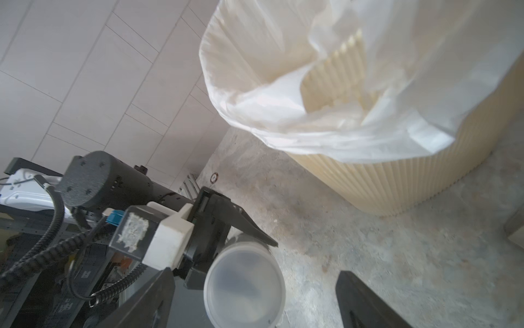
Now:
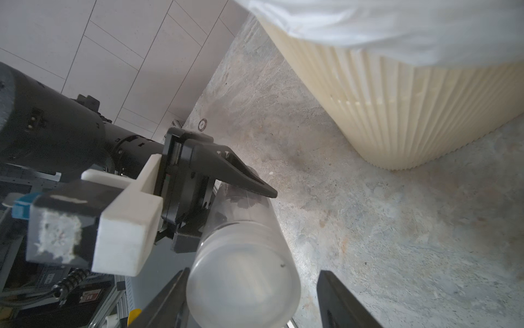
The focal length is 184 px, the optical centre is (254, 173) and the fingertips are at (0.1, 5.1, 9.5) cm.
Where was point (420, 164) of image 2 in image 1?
[403, 211]
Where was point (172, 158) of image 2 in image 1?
[200, 206]
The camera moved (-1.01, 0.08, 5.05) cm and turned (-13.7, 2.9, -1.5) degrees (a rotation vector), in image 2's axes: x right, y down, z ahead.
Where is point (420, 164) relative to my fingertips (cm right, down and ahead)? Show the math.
In image 1: (403, 211)
Lens distortion: small
With the camera's turn undone = (403, 211) rotated by (13.7, -2.9, 1.5) degrees = (385, 169)
Parallax in x = 385 - 420 = -35 px
Pixels from centre = 385 - 254 = 131 px
Depth = (focal length * move right - pixels from centre * move ahead) / parallax = (184 * (-1.01) - 131 * 5.05) / (-35) = (-185.84 - 661.55) / (-35) = -847.39 / (-35) = 24.2 cm
Right of the camera: about 22.0 cm
Down from the camera: about -1.2 cm
From the fingertips = (right, down, depth) - fingertips = (22.0, -1.2, 24.2) - (0.1, 5.1, 9.5) = (21.9, -6.3, 14.7) cm
Between the fingers? no
